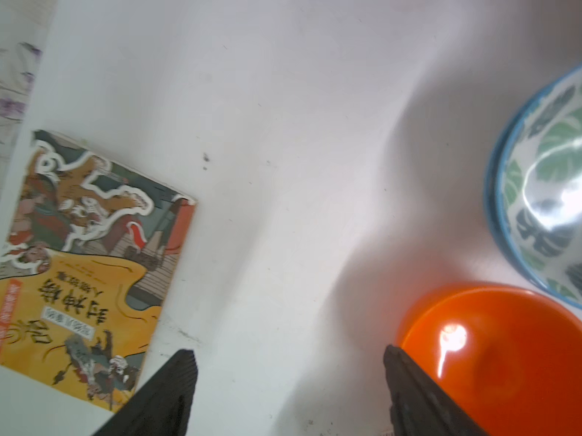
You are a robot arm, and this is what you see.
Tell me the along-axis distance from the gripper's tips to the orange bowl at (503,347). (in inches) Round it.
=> 2 in
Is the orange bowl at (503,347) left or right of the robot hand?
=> right
